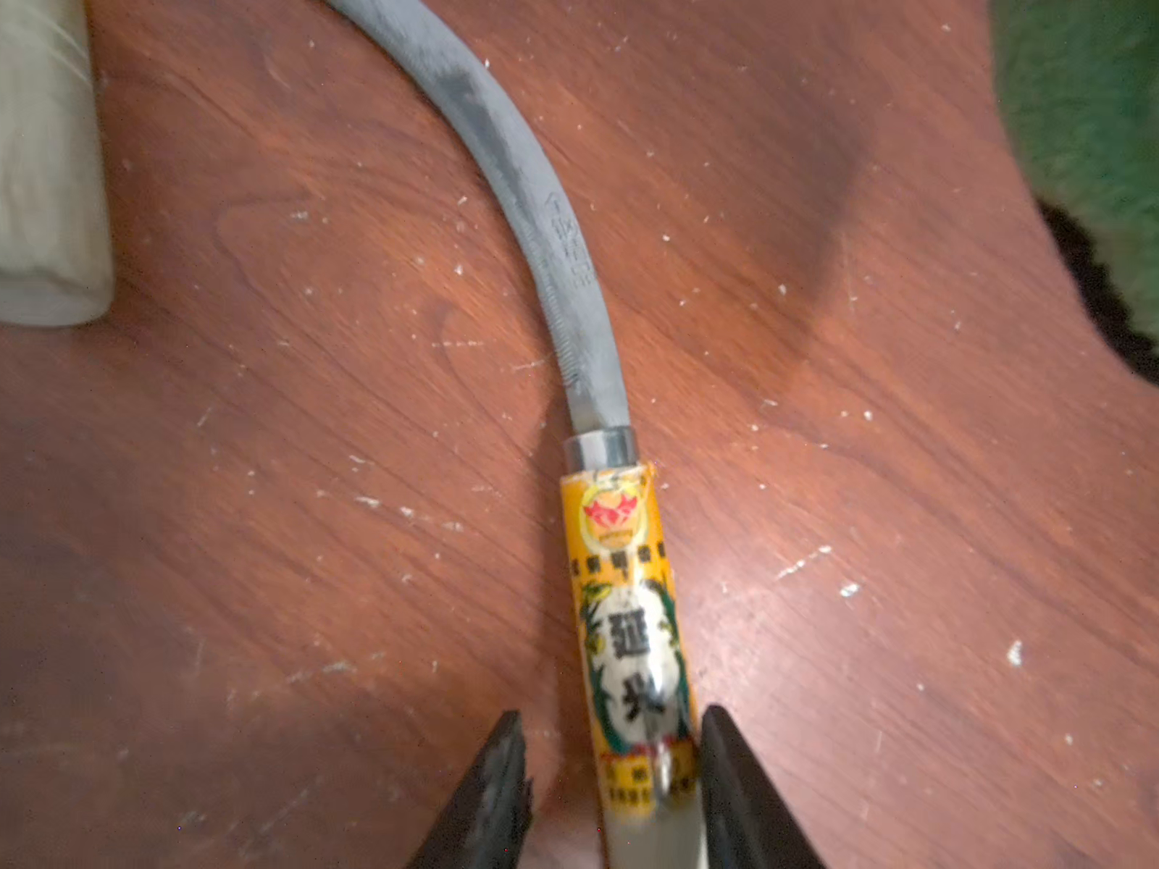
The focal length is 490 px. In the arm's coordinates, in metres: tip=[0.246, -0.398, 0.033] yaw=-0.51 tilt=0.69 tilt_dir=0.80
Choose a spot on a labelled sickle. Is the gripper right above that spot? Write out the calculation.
Labelled sickle: pixel (626, 639)
Where the gripper would land: (616, 724)
Error right in the picture ~ 0.001 m
Error up in the picture ~ 0.017 m
Picture right, in the arm's axes = (cos(yaw), sin(yaw)) = (cos(-0.51), sin(-0.51)) = (0.873, -0.488)
Picture up, in the arm's axes = (-sin(yaw), cos(yaw)) = (0.488, 0.873)
Move = error right * picture right + error up * picture up = 0.001 * (0.873, -0.488) + 0.017 * (0.488, 0.873) = (0.009, 0.014) m
Target = tip + move = (0.246, -0.398) + (0.009, 0.014) = (0.255, -0.384) m
Distance to move = sqrt(0.009**2 + 0.014**2) = 0.017 m
Lined up (within 0.02 m)? 0.017 < 0.02, so yes
